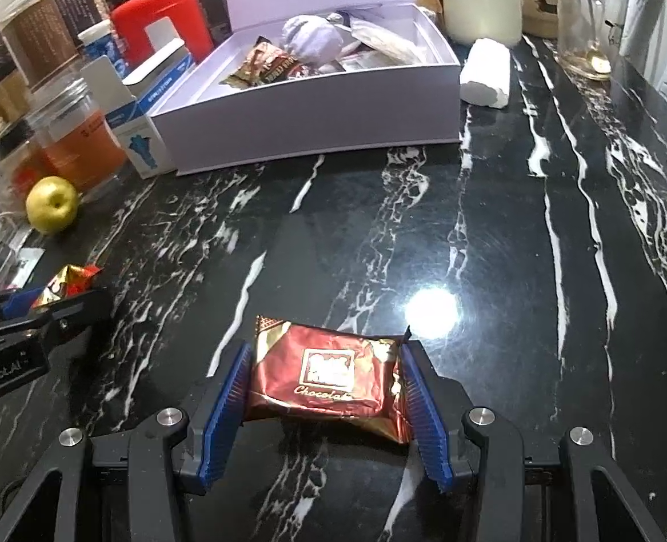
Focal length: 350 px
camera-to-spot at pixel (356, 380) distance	11.0 centimetres.
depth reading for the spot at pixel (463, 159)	20.9 centimetres.
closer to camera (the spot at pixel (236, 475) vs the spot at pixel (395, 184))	The spot at pixel (236, 475).
